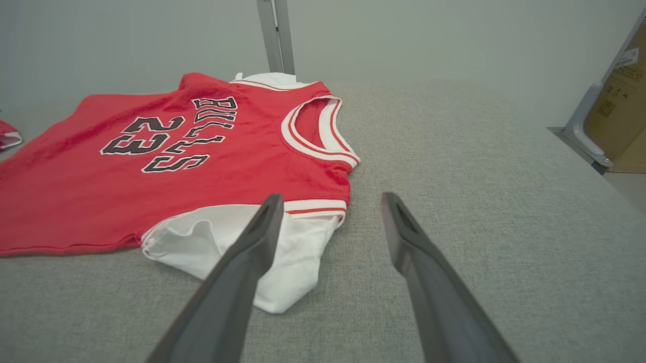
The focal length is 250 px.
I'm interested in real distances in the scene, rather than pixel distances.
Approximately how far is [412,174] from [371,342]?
157mm

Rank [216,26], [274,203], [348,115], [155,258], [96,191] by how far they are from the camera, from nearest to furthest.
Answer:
[274,203] → [155,258] → [96,191] → [348,115] → [216,26]

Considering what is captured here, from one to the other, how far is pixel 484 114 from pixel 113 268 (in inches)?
17.69

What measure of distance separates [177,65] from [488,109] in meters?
0.763

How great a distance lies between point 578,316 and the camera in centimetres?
15.5

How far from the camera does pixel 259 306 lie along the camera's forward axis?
0.166 meters

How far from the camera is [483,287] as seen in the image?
174 millimetres

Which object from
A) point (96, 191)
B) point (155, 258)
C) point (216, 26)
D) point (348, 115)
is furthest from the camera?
point (216, 26)

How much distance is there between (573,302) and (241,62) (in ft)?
2.581

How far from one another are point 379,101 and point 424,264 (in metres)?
0.337

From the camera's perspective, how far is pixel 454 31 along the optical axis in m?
0.660

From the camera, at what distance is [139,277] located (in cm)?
18.5

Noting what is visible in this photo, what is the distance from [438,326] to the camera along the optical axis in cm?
6.1

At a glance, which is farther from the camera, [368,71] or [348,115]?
[368,71]

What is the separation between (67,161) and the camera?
0.277 metres

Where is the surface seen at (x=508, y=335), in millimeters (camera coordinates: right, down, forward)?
(118, 99, 153)

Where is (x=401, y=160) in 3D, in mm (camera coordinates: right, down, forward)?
(86, -21, 268)

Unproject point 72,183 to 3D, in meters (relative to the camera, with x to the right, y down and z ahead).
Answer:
(-0.262, 0.004, 0.250)

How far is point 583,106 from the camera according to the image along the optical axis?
32.73 inches

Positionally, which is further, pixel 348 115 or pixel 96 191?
pixel 348 115

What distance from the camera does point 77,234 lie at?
0.205 metres

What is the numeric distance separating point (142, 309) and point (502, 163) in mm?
353

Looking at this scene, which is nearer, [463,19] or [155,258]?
[155,258]
